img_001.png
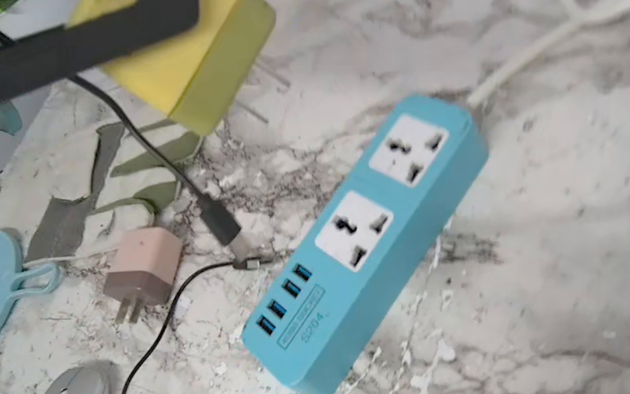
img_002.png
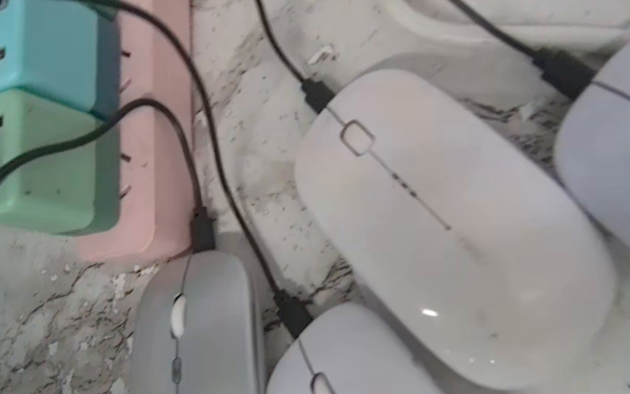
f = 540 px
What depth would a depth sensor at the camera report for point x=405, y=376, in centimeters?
15.6cm

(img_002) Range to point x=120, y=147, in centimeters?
21.6cm

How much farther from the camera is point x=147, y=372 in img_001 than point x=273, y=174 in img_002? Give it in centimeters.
13.0cm

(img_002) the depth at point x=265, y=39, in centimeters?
22.8cm

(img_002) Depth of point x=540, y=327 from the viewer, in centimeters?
14.2cm

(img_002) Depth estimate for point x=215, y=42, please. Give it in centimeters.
24.0cm

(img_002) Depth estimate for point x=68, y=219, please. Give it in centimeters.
19.3cm

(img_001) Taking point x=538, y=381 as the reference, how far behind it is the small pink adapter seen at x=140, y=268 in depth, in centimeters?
12.6cm

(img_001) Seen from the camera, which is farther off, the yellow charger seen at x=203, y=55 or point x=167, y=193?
point x=167, y=193

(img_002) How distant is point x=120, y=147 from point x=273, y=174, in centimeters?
6.2cm

